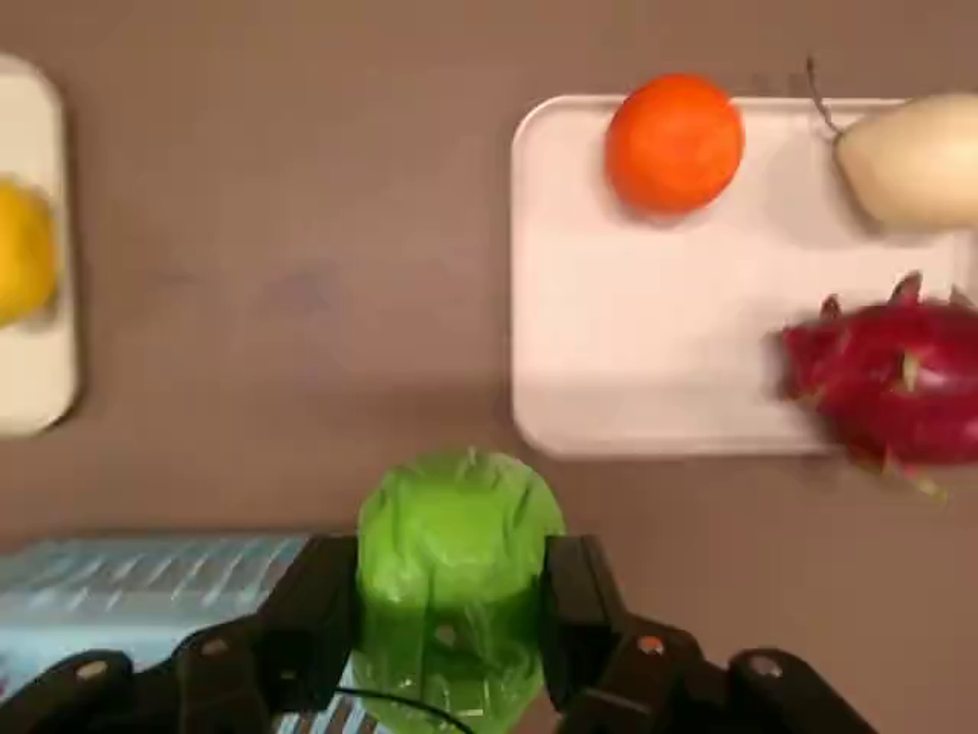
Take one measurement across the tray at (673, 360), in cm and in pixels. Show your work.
Physical span: about 22.6 cm
Edge pixels: (744, 98), (744, 454)
Apparent span = 454 - 98 = 356 px
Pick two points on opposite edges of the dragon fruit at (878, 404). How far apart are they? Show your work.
Physical span: about 9.1 cm
Edge pixels: (878, 303), (878, 465)
Apparent span = 465 - 303 = 162 px
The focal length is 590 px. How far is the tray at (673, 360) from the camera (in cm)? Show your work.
Distance = focal length * physical span / apparent span = 590 * 22.6 / 356 = 37.5 cm
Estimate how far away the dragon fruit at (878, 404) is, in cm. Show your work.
Distance = focal length * physical span / apparent span = 590 * 9.1 / 162 = 33.1 cm
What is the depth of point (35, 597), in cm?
22.1
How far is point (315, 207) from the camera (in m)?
0.37
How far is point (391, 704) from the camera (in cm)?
12.4
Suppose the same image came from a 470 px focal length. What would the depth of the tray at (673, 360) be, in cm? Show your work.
Distance = focal length * physical span / apparent span = 470 * 22.6 / 356 = 29.8 cm
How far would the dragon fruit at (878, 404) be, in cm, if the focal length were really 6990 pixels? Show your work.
Distance = focal length * physical span / apparent span = 6990 * 9.1 / 162 = 392.6 cm
